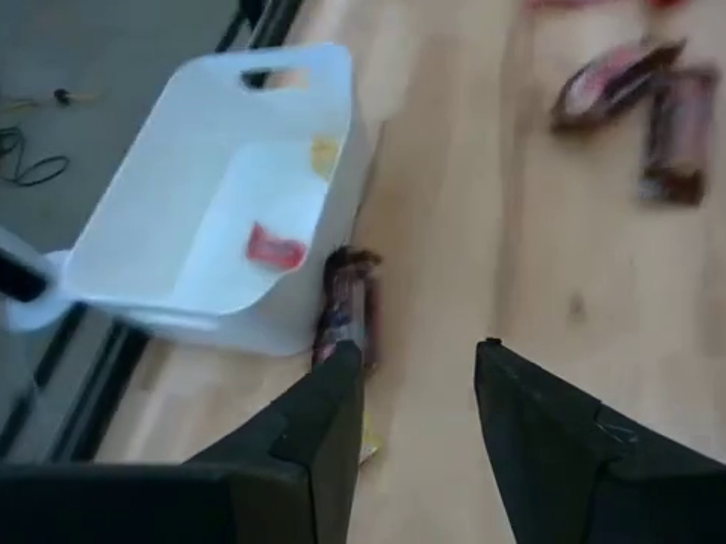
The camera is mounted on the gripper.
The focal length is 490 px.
is pixel (x=83, y=94) further away than 100 cm from cam
Answer:
yes
How far is pixel (x=73, y=179) from me, looking through this camera? Report lengths in cm.
Answer:
201.5 cm
Please verify whether the lens is less than 20 cm from pixel (x=165, y=410).
Answer:
no
How far from pixel (x=73, y=179) is pixel (x=363, y=304)? Report lengths in cm.
Answer:
213.5 cm
Estimate depth: pixel (x=109, y=46). Report lengths in cm.
Answer:
249.7 cm
